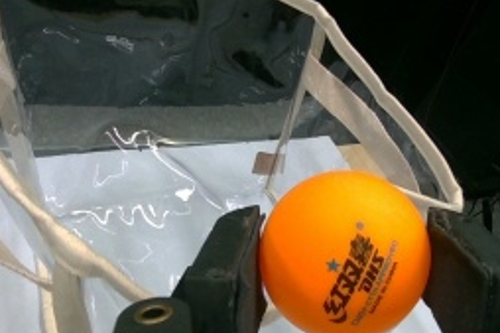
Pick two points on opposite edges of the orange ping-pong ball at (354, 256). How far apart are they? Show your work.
Physical size ≈ 3.6 cm
Endpoints: (260, 256), (430, 256)
Size in pixels = 430 - 260 = 170 px
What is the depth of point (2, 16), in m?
0.23
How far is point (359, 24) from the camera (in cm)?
125.1
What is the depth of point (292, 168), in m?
0.47
